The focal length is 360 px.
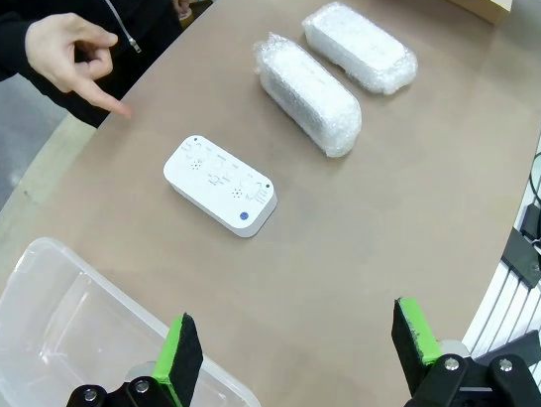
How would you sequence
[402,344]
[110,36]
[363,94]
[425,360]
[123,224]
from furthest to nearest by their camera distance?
[363,94]
[123,224]
[110,36]
[402,344]
[425,360]

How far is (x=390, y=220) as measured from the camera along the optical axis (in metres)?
0.436

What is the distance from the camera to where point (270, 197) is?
408mm

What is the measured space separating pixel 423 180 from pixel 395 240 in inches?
3.68

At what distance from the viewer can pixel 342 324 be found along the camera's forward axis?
15.86 inches

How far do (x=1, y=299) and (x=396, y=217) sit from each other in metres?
0.500

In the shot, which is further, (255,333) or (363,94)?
(363,94)

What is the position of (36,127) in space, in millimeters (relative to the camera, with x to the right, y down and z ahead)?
(-1238, -409, 1589)

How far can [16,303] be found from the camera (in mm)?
350

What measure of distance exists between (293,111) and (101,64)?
0.250 m

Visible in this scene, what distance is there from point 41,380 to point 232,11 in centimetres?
65.3

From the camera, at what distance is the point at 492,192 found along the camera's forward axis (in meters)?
0.435

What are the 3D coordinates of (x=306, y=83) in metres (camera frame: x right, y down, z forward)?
(0.043, -0.144, 0.416)

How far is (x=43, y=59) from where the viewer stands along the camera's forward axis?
333 mm

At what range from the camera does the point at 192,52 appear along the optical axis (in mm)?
543

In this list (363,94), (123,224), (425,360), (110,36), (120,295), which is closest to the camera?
(425,360)

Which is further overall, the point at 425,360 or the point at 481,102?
the point at 481,102

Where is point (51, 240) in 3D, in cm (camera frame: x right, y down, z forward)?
(-25.0, 4.1, 35.4)

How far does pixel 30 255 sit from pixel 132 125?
9.83 inches

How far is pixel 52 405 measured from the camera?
0.348 m

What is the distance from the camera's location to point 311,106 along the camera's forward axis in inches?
16.02

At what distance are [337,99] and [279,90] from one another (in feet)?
0.275

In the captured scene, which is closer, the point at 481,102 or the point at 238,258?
the point at 238,258
